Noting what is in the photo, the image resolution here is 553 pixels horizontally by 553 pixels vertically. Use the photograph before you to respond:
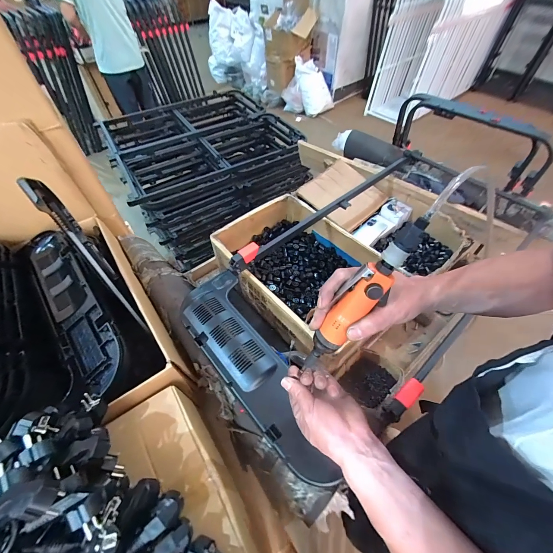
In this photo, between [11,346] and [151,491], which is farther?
[11,346]

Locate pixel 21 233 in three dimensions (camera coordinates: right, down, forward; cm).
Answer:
(-62.2, -10.6, 66.2)

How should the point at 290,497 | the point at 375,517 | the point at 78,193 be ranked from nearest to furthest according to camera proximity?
the point at 375,517, the point at 290,497, the point at 78,193

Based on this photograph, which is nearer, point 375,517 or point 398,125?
point 375,517

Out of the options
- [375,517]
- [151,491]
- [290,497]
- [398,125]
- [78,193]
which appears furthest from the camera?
[398,125]

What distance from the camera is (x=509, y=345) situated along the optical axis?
70.4cm

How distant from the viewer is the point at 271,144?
203.7 centimetres

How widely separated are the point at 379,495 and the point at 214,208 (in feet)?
4.843

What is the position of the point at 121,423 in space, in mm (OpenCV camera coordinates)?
(-268, 255, 470)

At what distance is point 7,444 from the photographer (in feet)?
1.079

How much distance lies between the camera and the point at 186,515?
40.4 cm

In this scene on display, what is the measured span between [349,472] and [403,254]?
28.7cm

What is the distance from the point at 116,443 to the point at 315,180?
989 mm

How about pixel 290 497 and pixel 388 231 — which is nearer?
pixel 290 497

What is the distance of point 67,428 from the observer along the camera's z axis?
36.8cm

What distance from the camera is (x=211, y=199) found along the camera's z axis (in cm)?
152.4

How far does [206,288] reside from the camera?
2.175 feet

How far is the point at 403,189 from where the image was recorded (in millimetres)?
1012

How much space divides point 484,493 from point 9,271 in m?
0.905

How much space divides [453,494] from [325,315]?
0.285 metres

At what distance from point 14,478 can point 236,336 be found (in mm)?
356

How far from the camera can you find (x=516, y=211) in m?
0.878

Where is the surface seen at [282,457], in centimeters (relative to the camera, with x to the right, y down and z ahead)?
(1.0, 30.3, 45.5)
